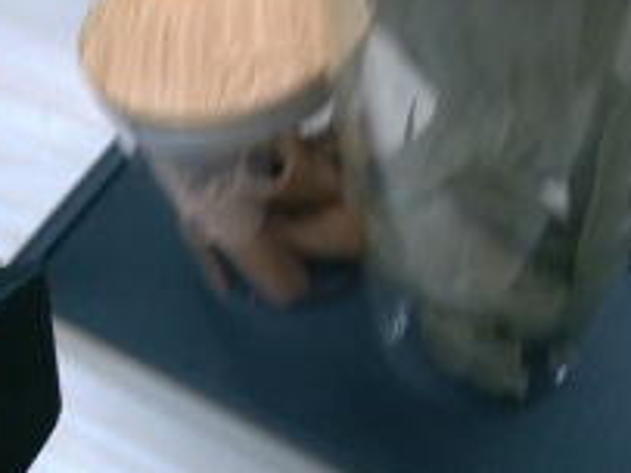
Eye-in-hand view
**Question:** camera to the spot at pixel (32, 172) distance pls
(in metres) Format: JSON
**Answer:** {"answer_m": 0.285}

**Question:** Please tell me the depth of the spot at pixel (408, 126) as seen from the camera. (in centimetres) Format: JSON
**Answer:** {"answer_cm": 12.3}

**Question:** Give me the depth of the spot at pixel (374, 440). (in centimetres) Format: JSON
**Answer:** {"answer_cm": 18.3}

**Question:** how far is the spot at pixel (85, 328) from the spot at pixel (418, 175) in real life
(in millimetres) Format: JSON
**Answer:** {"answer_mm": 136}

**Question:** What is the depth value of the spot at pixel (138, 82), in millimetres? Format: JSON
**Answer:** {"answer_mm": 144}

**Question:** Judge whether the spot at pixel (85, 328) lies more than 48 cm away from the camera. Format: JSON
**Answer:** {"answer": false}

